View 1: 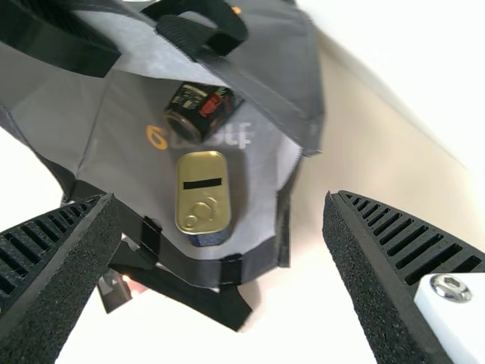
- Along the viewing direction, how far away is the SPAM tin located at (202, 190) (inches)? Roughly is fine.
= 13
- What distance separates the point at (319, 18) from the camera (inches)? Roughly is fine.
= 16
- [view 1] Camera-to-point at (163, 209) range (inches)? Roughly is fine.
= 12
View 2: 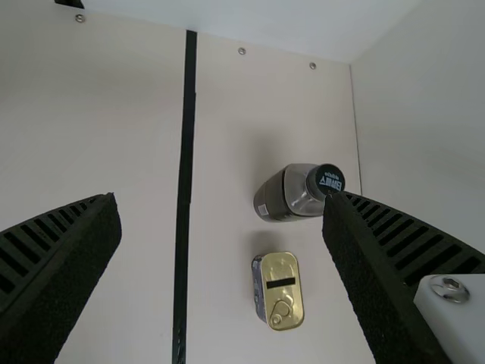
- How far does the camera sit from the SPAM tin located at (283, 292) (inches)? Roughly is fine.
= 16
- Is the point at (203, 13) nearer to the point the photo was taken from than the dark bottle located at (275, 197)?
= No
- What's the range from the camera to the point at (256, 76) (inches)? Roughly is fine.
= 20
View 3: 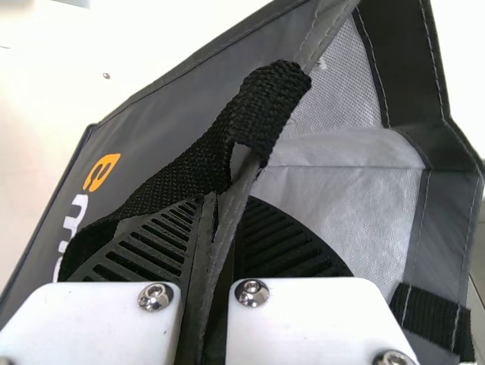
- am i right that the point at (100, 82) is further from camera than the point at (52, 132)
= Yes
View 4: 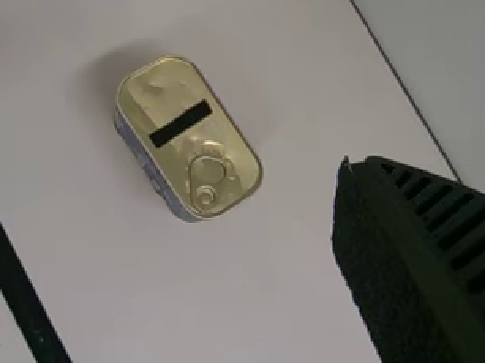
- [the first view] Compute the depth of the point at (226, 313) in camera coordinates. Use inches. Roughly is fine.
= 12
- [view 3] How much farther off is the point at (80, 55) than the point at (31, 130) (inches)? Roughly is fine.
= 4
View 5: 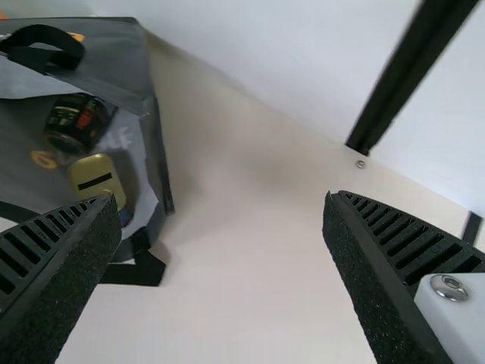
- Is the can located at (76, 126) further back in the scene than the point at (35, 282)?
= Yes
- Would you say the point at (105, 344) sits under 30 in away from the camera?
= Yes
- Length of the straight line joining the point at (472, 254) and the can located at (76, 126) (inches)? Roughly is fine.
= 18
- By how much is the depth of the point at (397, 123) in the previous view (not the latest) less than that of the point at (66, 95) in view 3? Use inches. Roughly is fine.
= 4
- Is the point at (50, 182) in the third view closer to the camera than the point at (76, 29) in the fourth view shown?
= No
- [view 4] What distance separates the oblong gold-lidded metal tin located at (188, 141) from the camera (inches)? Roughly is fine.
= 15
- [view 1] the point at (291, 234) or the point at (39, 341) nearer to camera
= point at (39, 341)
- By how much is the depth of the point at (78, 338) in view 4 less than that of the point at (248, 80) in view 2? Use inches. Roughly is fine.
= 5
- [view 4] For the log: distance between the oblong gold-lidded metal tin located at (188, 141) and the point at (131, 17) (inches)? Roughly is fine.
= 4
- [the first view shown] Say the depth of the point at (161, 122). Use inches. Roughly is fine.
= 16
